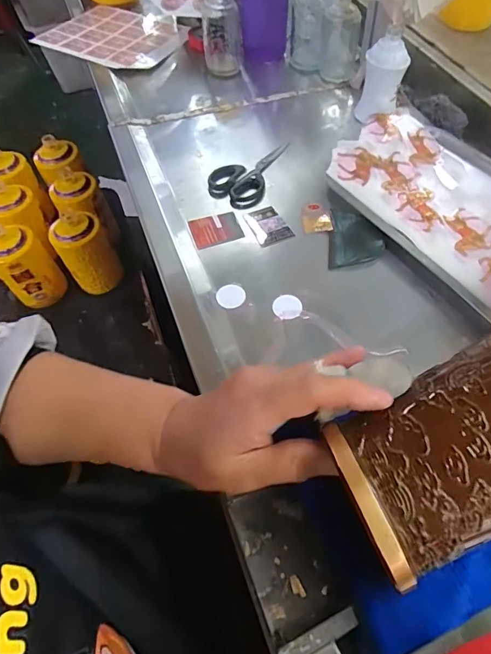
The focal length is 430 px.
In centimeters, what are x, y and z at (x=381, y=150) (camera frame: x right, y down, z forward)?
(17.2, -22.4, 51.4)

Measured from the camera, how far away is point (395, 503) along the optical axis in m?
0.212

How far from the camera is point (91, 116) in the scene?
1775 mm

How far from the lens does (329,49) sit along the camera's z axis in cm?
61.6

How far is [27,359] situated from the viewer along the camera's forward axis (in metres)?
0.322

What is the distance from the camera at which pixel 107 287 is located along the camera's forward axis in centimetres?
88.3

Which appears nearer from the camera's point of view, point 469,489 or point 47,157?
point 469,489

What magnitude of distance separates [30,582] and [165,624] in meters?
0.186

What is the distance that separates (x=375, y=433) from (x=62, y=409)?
0.638 ft

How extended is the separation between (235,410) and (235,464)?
0.030 m

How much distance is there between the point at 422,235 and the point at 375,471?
1.044 ft

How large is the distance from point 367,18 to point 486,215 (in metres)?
0.338

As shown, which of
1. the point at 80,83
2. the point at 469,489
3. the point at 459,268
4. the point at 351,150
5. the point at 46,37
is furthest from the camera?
the point at 80,83

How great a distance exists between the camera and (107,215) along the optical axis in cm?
87.5

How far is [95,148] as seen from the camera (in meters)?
1.859

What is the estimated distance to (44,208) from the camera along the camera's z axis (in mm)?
881

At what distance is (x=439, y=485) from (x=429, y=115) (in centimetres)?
54.8

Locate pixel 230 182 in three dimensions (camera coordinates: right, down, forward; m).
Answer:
(-0.016, -0.172, 0.499)

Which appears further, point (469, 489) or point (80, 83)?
point (80, 83)

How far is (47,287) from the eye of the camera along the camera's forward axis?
84.9 centimetres

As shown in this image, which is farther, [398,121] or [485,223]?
[398,121]

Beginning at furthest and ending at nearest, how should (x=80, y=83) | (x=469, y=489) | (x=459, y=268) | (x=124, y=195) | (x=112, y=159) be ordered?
(x=112, y=159) → (x=80, y=83) → (x=124, y=195) → (x=459, y=268) → (x=469, y=489)

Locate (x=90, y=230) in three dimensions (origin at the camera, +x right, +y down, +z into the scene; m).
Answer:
(-0.266, -0.174, 0.780)
